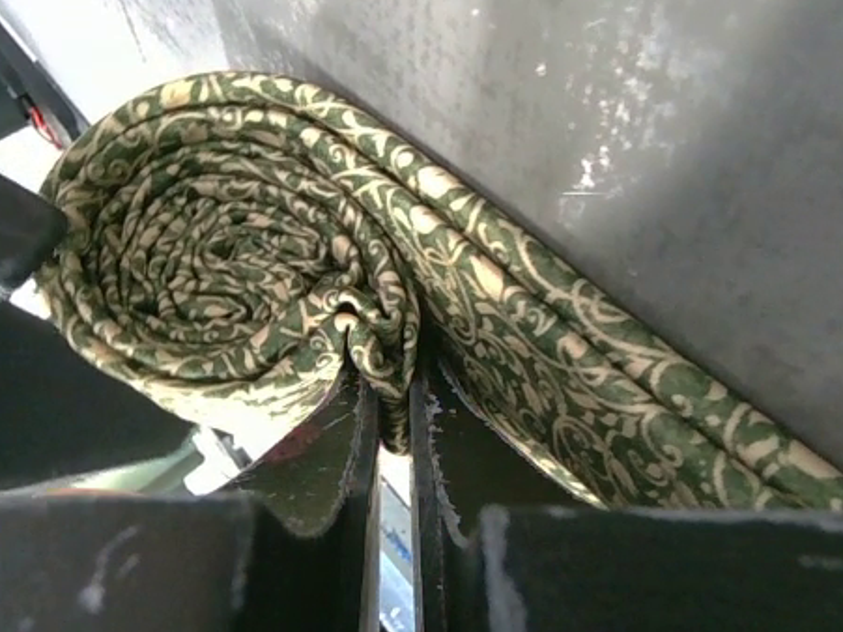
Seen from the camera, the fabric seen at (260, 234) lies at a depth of 13.1 cm.
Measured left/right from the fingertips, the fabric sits 2.5 cm left.
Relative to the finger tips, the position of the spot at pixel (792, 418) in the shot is lower.
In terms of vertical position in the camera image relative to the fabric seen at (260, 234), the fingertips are further down.
